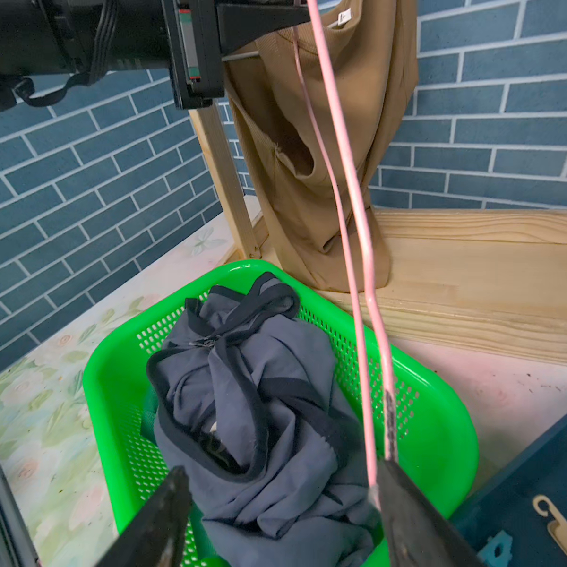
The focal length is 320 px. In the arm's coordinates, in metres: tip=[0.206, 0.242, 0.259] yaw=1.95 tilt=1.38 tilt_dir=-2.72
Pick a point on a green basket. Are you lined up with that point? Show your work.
Green basket: pixel (436, 433)
Spot straight below the gripper: below the image
Error right in the image ≈ 0.097 m
Error up in the image ≈ 0.099 m
Image right, in the arm's axes = (cos(yaw), sin(yaw)) = (cos(1.95), sin(1.95)) = (-0.370, 0.929)
Image up, in the arm's axes = (-sin(yaw), cos(yaw)) = (-0.929, -0.370)
Move = error right × image right + error up × image up = 0.097 × (-0.370, 0.929) + 0.099 × (-0.929, -0.370) = (-0.128, 0.053) m
Target = tip + move = (0.206, 0.242) + (-0.128, 0.053) = (0.078, 0.295) m
Length of the move = √((-0.128)² + 0.053²) = 0.139 m
Lined up (within 0.02 m)? 0.139 ≥ 0.02, so no
